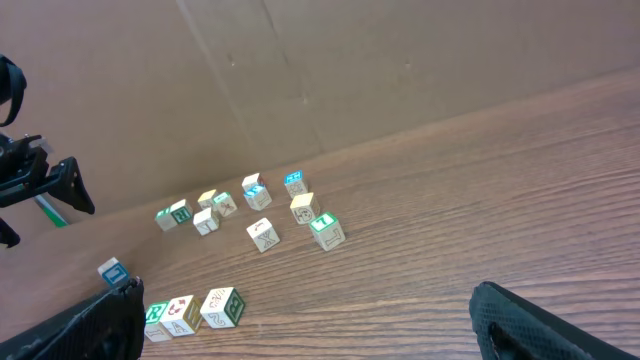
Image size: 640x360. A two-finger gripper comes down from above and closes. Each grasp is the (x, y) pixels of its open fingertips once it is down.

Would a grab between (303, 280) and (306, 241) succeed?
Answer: No

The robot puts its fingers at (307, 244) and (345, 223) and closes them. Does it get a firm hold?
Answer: Yes

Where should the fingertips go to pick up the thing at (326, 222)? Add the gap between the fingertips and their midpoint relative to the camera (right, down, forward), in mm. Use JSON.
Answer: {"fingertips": [[311, 248], [347, 225]], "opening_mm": 53, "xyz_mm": [16, 72, 401]}

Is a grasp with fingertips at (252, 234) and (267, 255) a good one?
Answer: Yes

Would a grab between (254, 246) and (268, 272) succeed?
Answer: No

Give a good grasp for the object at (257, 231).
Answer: [[250, 249], [281, 229]]

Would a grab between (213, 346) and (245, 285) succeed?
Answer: Yes

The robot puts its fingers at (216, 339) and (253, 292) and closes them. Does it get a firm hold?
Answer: Yes

